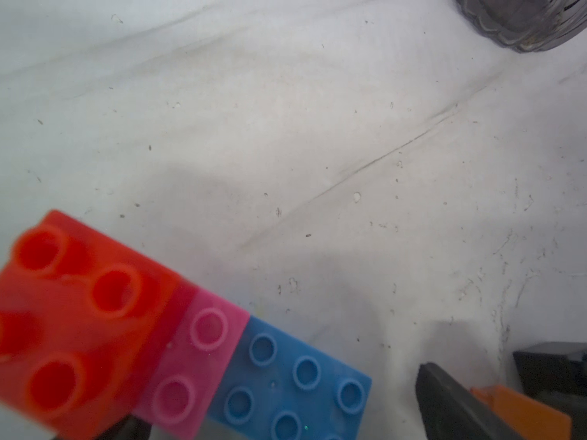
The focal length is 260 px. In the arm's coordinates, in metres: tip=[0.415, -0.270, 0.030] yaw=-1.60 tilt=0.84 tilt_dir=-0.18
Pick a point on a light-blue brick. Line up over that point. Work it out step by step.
Light-blue brick: at (296, 388)
Where the gripper would land: (291, 378)
Error right in the picture ≈ -0.001 m
Error up in the picture ≈ -0.001 m
Picture right, in the arm's axes = (cos(yaw), sin(yaw)) = (cos(-1.60), sin(-1.60)) = (-0.029, -1.000)
Picture up, in the arm's axes = (-sin(yaw), cos(yaw)) = (1.000, -0.029)
Move = error right × picture right + error up × picture up = -0.001 × (-0.029, -1.000) + (-0.001) × (1.000, -0.029) = (-0.001, 0.001) m
Target = tip + move = (0.415, -0.270) + (-0.001, 0.001) = (0.414, -0.269) m
Length of the move = √((-0.001)² + 0.001²) = 0.001 m
Already lined up (within 0.02 m)? 0.001 < 0.02, so yes
